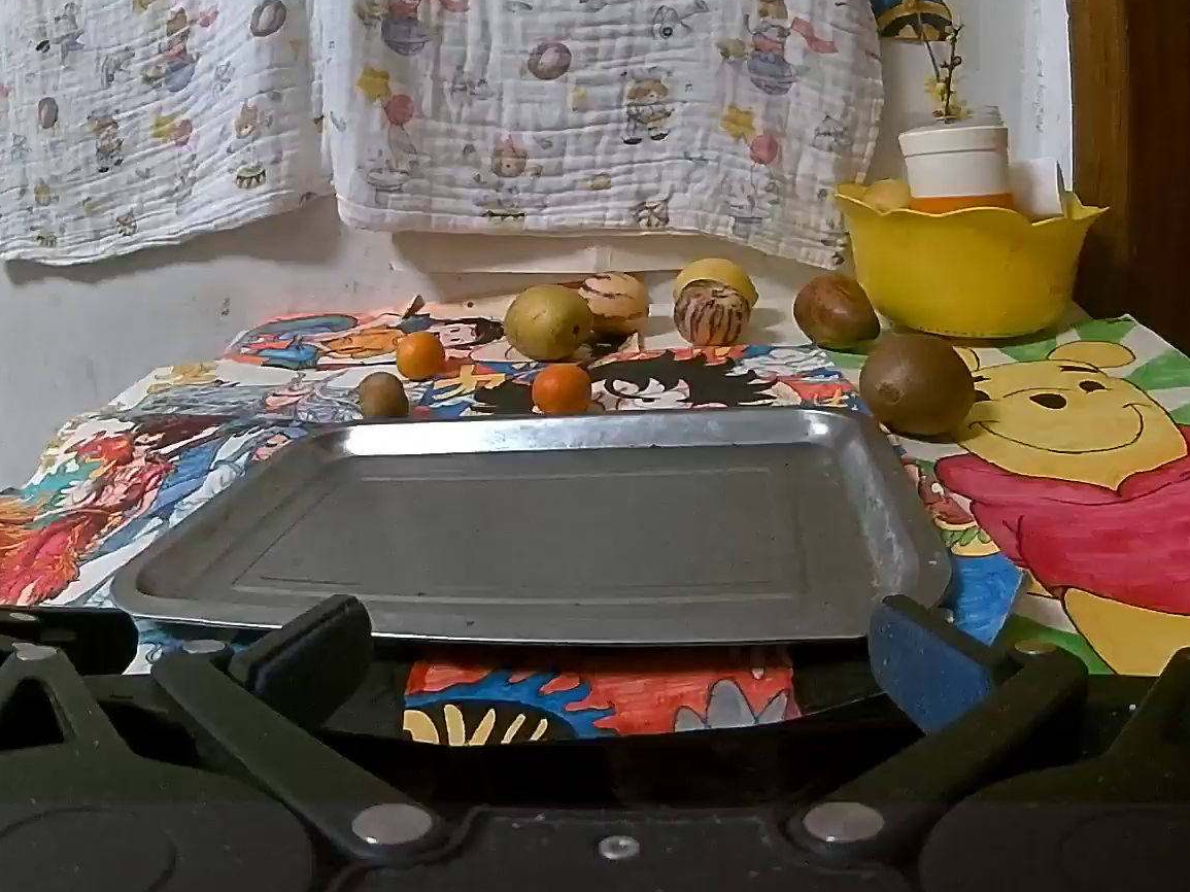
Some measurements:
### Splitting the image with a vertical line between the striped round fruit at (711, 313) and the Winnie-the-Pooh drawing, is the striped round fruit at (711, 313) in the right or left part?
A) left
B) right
A) left

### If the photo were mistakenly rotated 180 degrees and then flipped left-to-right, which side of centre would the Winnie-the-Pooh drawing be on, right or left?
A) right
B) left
A) right

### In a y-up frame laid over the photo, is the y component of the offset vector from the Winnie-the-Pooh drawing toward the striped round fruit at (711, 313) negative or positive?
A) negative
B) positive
B) positive

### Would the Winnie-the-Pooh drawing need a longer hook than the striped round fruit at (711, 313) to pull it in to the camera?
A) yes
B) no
B) no

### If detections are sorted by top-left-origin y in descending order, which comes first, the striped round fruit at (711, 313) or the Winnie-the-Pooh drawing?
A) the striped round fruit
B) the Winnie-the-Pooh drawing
B) the Winnie-the-Pooh drawing

